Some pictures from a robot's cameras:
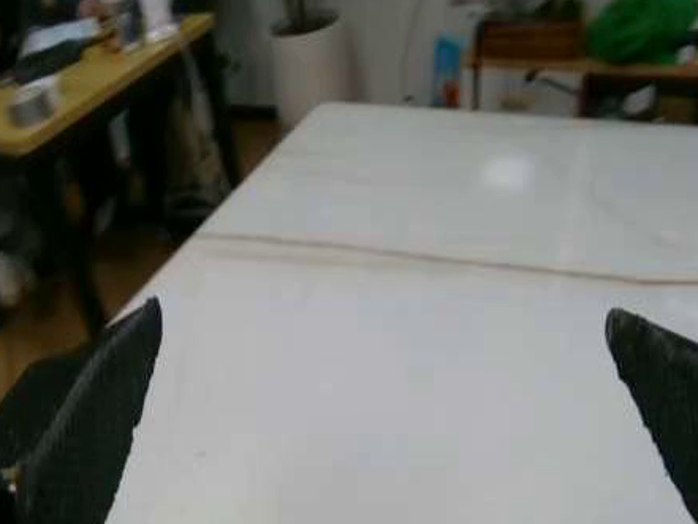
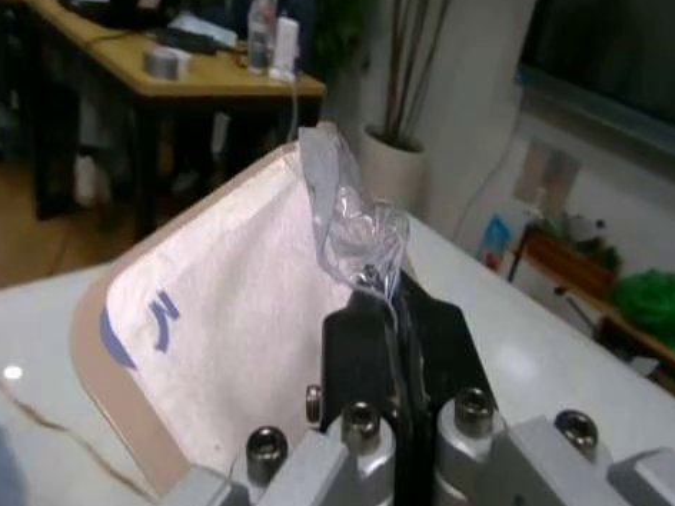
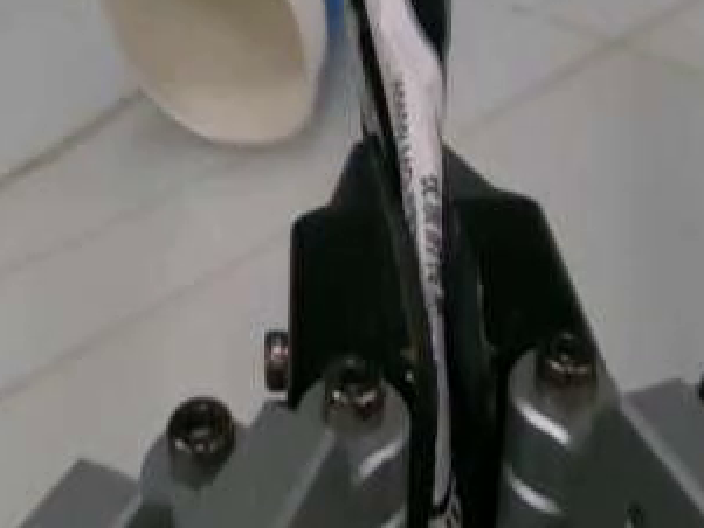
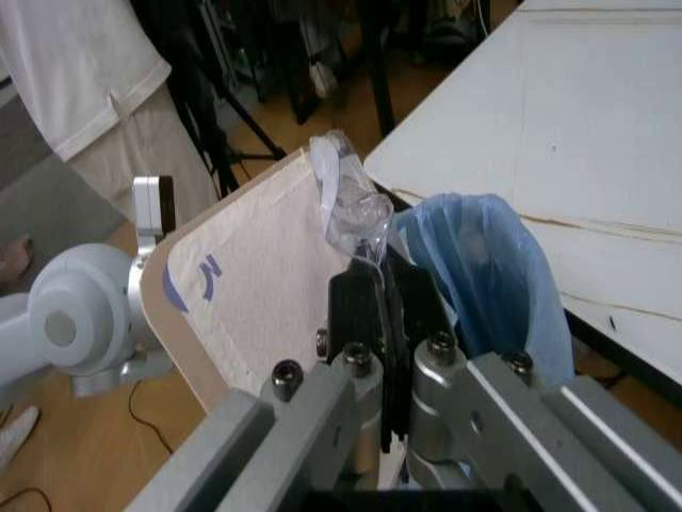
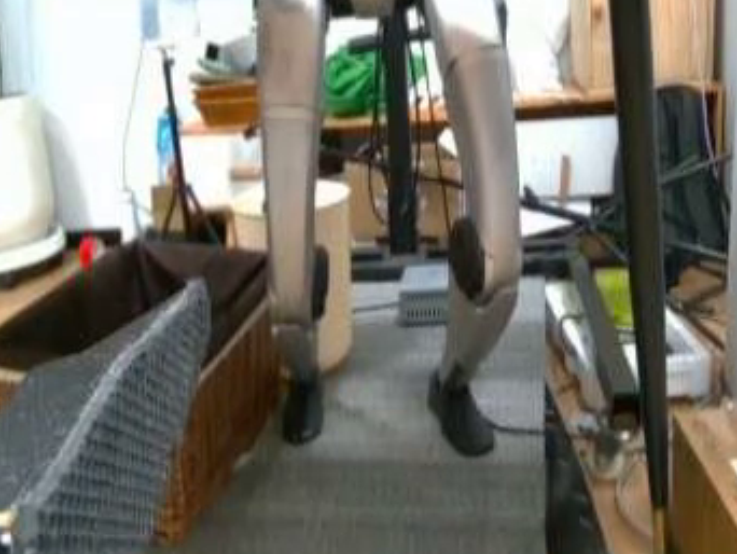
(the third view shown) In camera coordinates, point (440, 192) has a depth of 11.9 cm.
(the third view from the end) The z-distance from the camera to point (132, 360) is 27.0 cm.
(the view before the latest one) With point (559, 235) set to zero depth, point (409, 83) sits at 174.8 cm.
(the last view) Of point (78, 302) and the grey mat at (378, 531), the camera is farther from point (78, 302).
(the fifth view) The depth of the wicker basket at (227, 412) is 116.5 cm.
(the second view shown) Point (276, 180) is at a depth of 18.4 cm.
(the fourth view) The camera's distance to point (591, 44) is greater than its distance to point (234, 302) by 37.4 cm.
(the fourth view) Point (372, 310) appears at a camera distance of 10.6 cm.
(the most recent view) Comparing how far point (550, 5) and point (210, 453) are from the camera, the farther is point (550, 5).
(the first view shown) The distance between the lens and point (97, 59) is 156.2 cm.
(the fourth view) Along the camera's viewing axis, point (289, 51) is 215.1 cm out.
